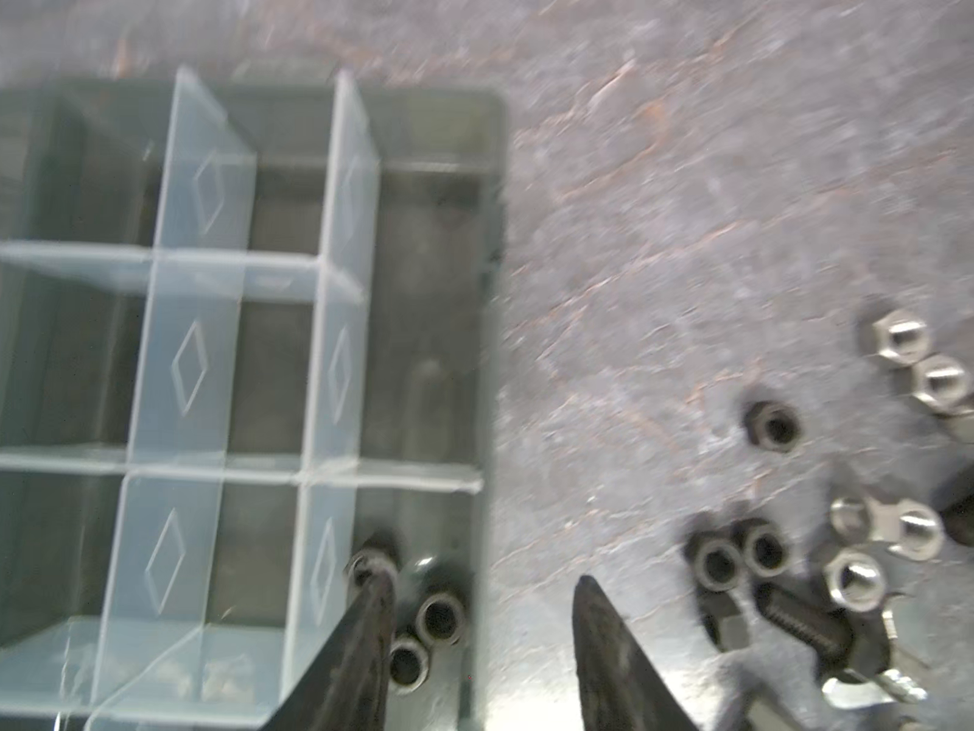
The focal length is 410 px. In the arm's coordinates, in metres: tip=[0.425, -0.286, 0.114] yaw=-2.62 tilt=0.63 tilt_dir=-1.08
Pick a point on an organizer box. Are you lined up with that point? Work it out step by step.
Organizer box: pixel (442, 132)
Where the gripper would land if lowered vertically: (474, 513)
Gap right in the picture ≈ -0.015 m
Gap up in the picture ≈ 0.160 m
Picture right, in the arm's axes = (cos(yaw), sin(yaw)) = (cos(-2.62), sin(-2.62)) = (-0.867, -0.498)
Picture up, in the arm's axes = (-sin(yaw), cos(yaw)) = (0.498, -0.867)
Move = gap right × picture right + gap up × picture up = -0.015 × (-0.867, -0.498) + 0.160 × (0.498, -0.867) = (0.093, -0.131) m
Target = tip + move = (0.425, -0.286) + (0.093, -0.131) = (0.518, -0.417) m
Distance to move = √(0.093² + (-0.131)²) = 0.161 m
Lined up (within 0.02 m)? 0.161 ≥ 0.02, so no
